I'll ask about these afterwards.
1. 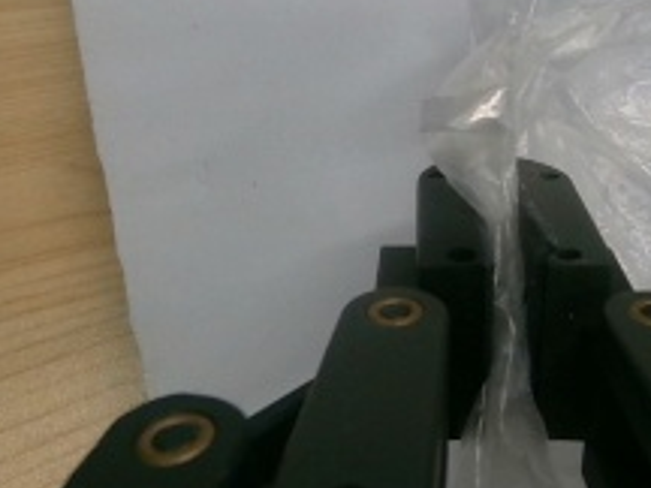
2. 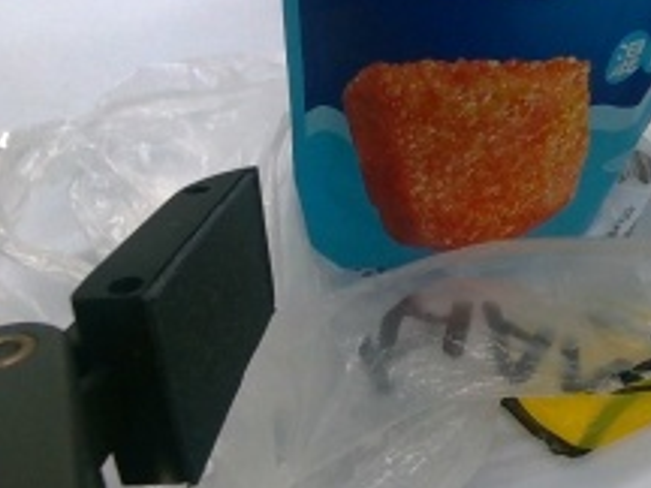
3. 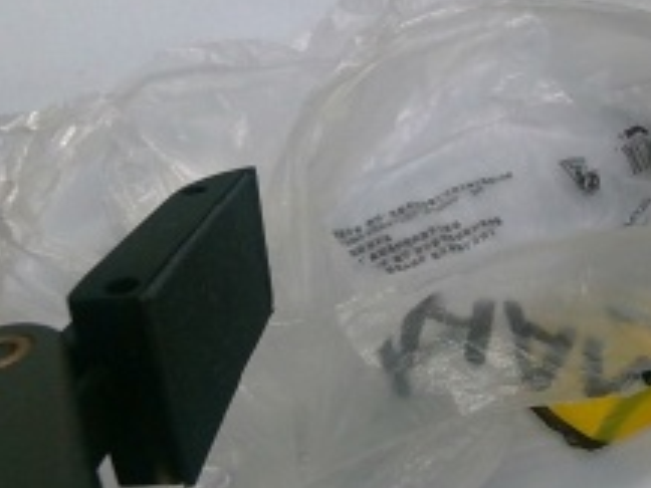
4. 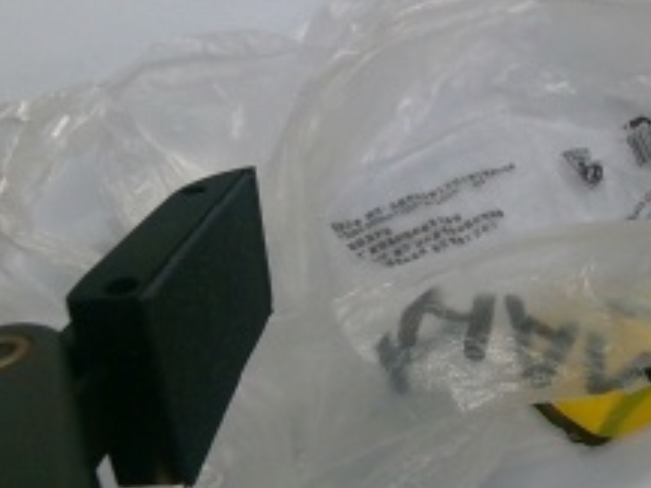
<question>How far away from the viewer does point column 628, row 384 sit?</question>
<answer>around 16.8 centimeters</answer>
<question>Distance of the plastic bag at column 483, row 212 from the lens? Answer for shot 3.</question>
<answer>around 26.1 centimeters</answer>
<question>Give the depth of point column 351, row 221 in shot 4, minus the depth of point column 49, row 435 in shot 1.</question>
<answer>11.1 centimeters</answer>
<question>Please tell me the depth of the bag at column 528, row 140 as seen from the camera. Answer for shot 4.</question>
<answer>around 27.3 centimeters</answer>
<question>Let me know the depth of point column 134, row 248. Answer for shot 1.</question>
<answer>around 14.2 centimeters</answer>
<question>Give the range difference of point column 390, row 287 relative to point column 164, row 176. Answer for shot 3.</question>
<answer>around -6.6 centimeters</answer>
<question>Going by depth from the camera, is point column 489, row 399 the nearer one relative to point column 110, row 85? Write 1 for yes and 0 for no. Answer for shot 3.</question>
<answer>1</answer>
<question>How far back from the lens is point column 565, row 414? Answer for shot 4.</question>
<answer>around 20.6 centimeters</answer>
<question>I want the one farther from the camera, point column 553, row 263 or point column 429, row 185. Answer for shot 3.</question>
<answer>point column 429, row 185</answer>
